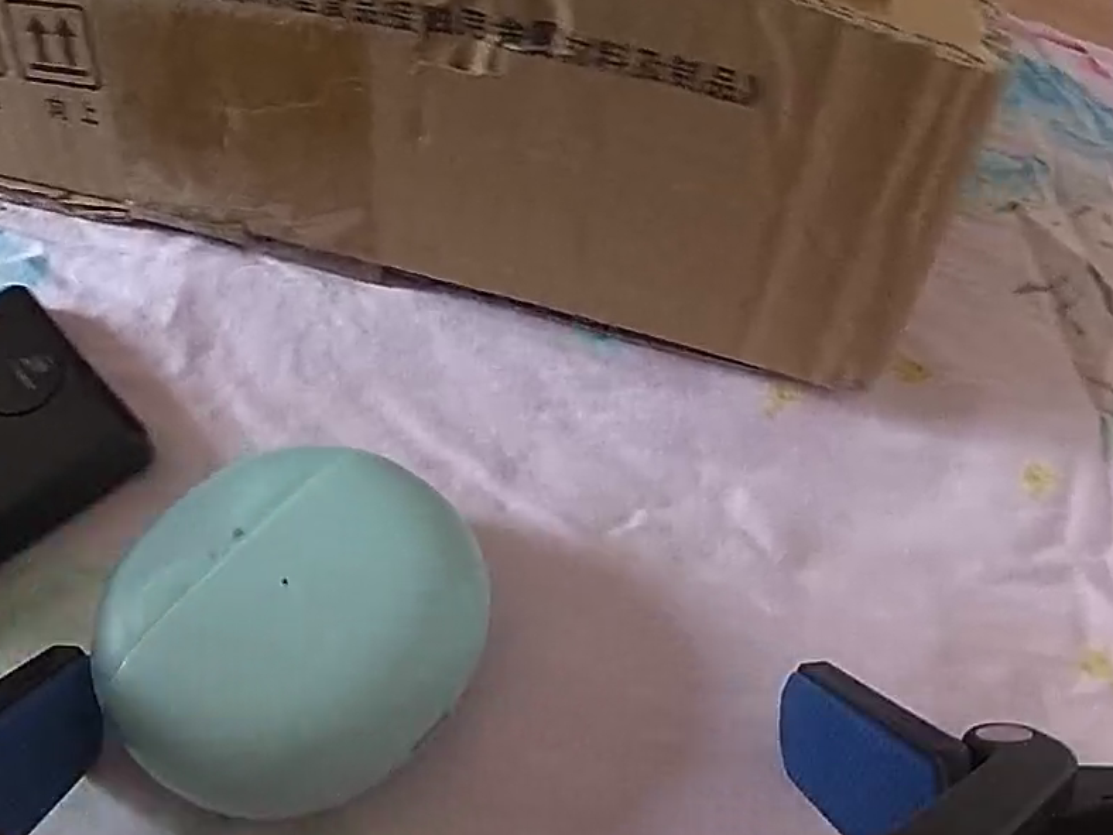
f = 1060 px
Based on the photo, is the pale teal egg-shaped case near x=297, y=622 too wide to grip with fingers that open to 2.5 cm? yep
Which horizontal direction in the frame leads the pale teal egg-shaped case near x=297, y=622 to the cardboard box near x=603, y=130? right
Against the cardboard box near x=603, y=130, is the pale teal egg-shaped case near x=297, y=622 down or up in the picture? down
